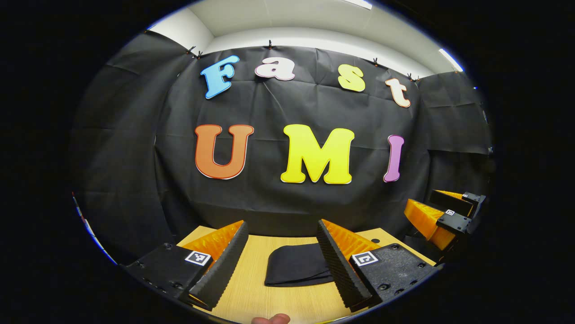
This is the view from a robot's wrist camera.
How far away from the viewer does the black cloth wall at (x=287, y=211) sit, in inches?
The depth is 22.9 inches.
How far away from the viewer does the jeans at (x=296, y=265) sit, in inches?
The depth is 15.0 inches.
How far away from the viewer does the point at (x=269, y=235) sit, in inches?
The depth is 23.3 inches.
